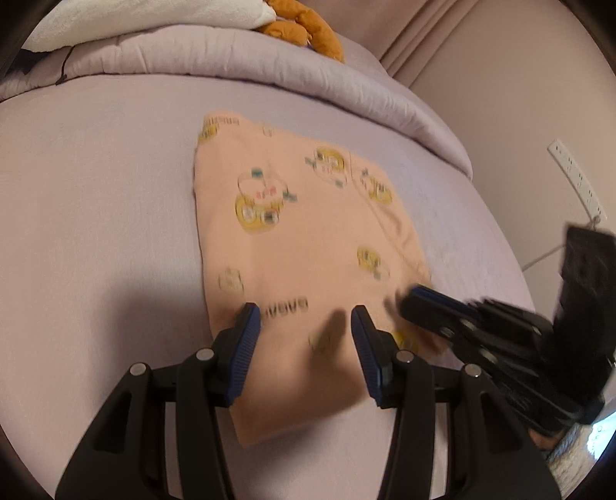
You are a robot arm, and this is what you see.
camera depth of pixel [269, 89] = 306 millimeters
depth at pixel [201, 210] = 140 millimeters
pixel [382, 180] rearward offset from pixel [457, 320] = 104 millimeters
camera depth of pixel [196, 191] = 149 millimeters
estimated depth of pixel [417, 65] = 977 millimeters
